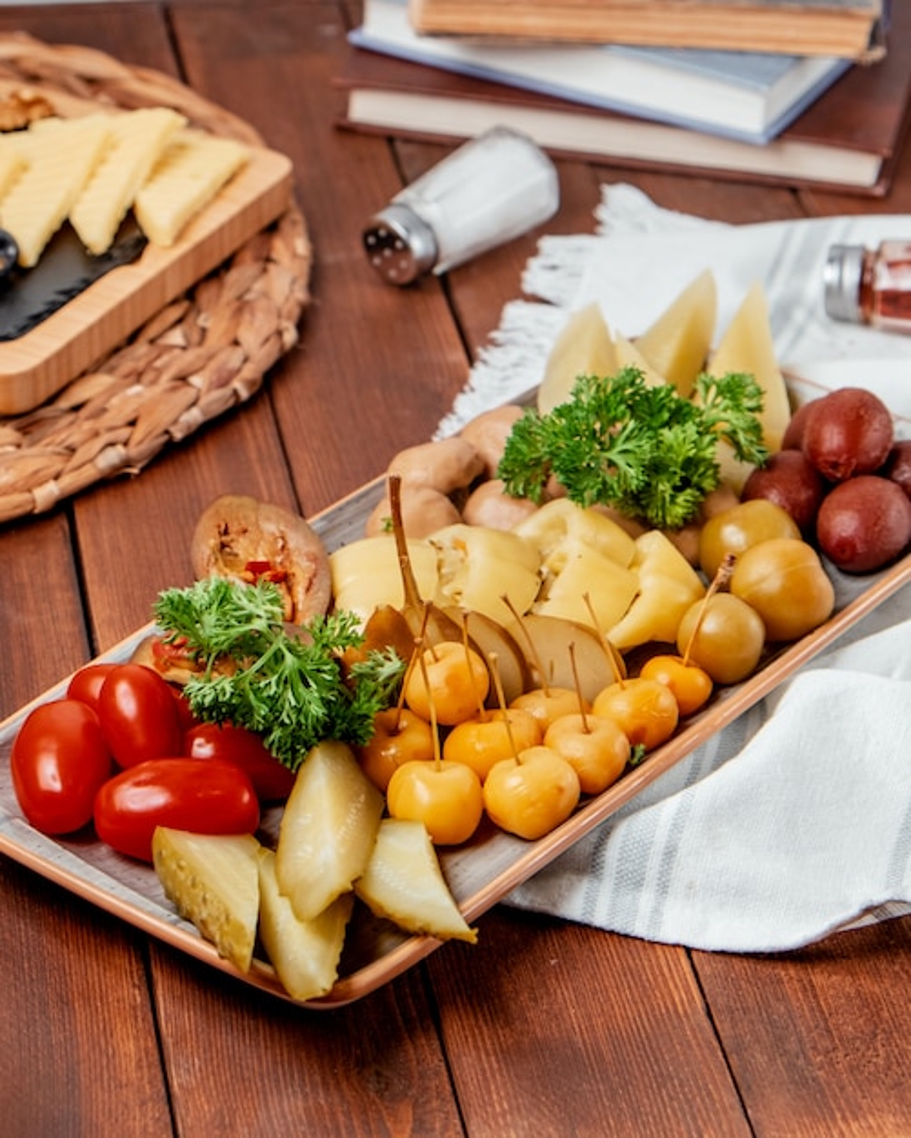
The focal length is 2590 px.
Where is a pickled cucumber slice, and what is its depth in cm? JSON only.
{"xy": [326, 829], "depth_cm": 68.1}
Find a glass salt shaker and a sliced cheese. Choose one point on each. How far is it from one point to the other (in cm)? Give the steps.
Glass salt shaker: at (464, 208), depth ~ 95.5 cm
Sliced cheese: at (122, 173), depth ~ 90.6 cm
Gap across the image ~ 12.0 cm
Depth gap = 95.5 - 90.6 = 4.9 cm
Straight-line distance = sqrt(gap across the image**2 + depth gap**2) = sqrt(12.0**2 + 4.9**2) = 13.0 cm
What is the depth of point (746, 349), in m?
0.852
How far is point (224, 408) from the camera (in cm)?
88.0
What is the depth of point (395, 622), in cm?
72.9
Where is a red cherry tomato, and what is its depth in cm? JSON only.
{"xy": [173, 802], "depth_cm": 68.8}
